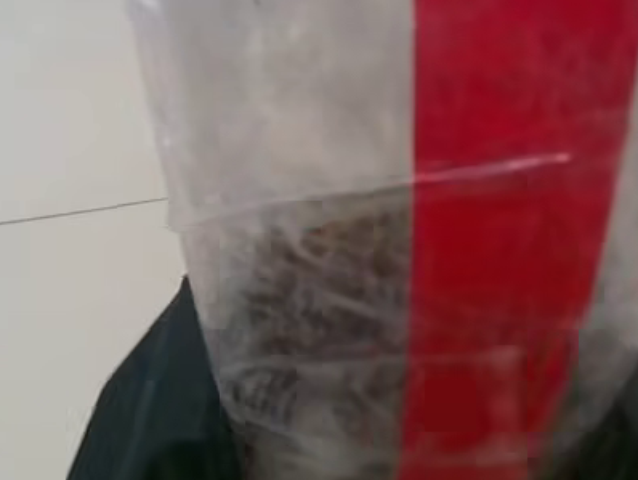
Could you estimate how far the surface at (169, 373) is from the camera? No need to be exact. -> 64 mm
Can you tell how far the surface at (314, 448) is from the camera? No need to be exact. -> 60 mm
For the log: distance between the surface at (611, 429) and the surface at (169, 373)? No need to be exact. -> 45 mm
Estimate, in the real 3D scene, the distance from the surface at (314, 448) to the surface at (223, 427). No need to be exact. -> 9 mm
Estimate the camera's range to the surface at (611, 429). No need to be exact. -> 64 mm
the depth at the surface at (270, 416)? No need to be exact. -> 60 mm
